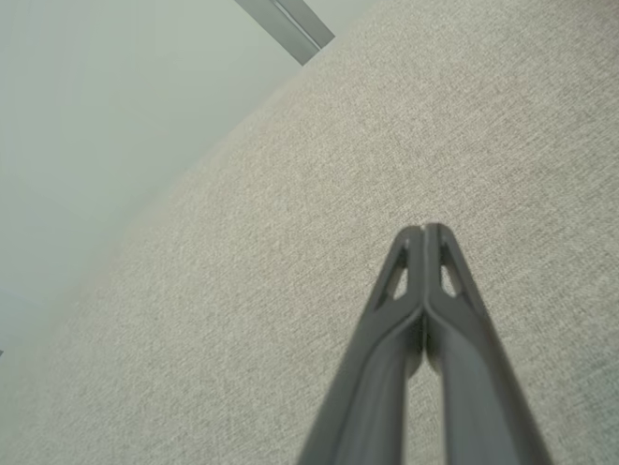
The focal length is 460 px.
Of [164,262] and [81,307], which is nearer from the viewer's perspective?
[164,262]

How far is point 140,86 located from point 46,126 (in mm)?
154

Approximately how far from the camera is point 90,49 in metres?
0.684

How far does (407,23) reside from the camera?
30.1 cm

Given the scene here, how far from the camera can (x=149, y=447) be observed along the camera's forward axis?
0.265 metres

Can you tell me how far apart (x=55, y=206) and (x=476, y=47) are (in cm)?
80.3

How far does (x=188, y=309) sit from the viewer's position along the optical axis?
12.09 inches

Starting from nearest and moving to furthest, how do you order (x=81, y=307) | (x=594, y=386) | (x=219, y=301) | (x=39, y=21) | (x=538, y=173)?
(x=594, y=386), (x=538, y=173), (x=219, y=301), (x=81, y=307), (x=39, y=21)

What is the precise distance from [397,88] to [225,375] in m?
0.182

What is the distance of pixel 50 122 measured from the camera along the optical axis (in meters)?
0.752

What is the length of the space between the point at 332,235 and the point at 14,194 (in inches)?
30.23

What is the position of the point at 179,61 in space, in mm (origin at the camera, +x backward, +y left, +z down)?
(-700, 187, -250)

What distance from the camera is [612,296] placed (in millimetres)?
130

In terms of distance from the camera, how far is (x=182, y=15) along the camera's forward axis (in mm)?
660

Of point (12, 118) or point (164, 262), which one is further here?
point (12, 118)

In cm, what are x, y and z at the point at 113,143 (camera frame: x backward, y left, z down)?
(-78.3, 30.2, -14.1)

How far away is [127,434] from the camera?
28.6cm

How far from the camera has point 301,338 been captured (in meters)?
0.223

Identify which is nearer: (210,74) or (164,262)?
(164,262)

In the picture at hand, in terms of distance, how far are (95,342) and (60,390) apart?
0.143ft

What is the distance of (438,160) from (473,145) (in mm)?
18

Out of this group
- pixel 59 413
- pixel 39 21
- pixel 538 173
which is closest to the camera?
pixel 538 173

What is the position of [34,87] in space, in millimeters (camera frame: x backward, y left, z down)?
(-717, 386, -207)
